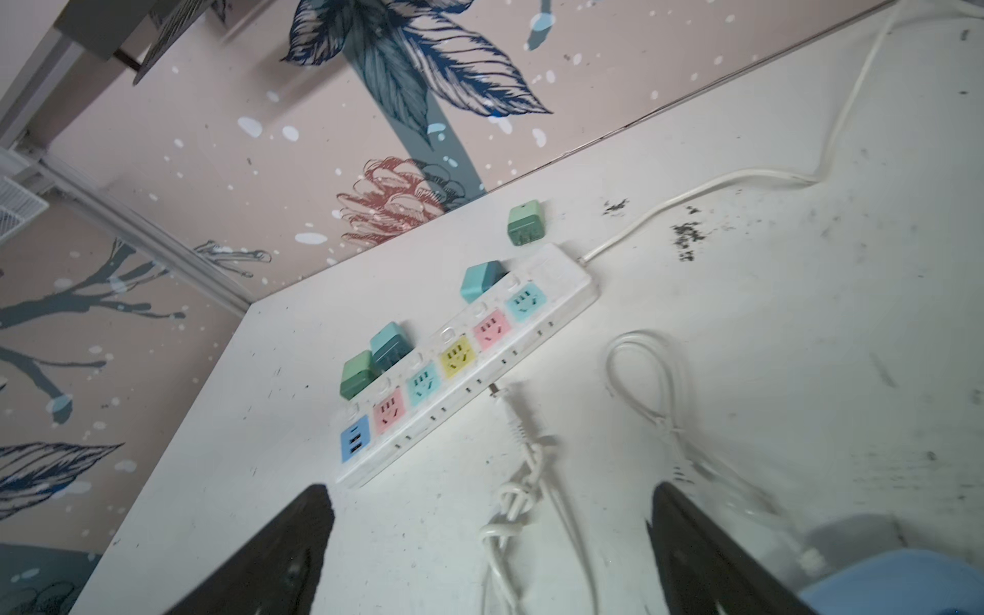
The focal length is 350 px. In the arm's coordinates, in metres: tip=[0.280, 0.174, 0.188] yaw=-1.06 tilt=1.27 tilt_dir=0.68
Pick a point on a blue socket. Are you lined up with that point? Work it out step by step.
Blue socket: at (894, 582)
Where the gripper would land, going straight down: (625, 579)
Offset right in the image ≈ 0.115 m
Offset up in the image ≈ -0.010 m
Image right, in the arm's axes = (cos(yaw), sin(yaw)) = (cos(-1.06), sin(-1.06)) = (0.489, -0.872)
Image up, in the arm's axes = (-sin(yaw), cos(yaw)) = (0.872, 0.489)
Move = offset right × image right + offset up × image up = 0.115 × (0.489, -0.872) + (-0.010) × (0.872, 0.489) = (0.048, -0.105) m
Target = tip + move = (0.280, 0.174) + (0.048, -0.105) = (0.328, 0.069) m
Length of the move = √(0.048² + (-0.105)²) = 0.115 m
Lined up (within 0.02 m)? 0.115 ≥ 0.02, so no
